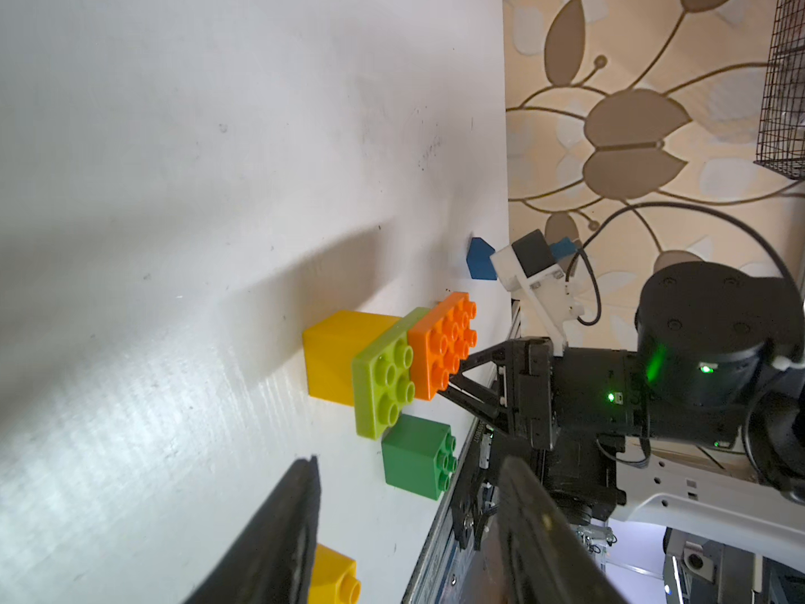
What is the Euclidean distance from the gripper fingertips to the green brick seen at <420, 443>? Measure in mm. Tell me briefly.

Something like 164 mm.

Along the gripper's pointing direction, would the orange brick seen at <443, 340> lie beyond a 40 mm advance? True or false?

True

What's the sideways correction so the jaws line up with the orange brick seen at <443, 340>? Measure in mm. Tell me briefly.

Just about 15 mm to the right.

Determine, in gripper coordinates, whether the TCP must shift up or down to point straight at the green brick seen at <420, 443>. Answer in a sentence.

Go down.

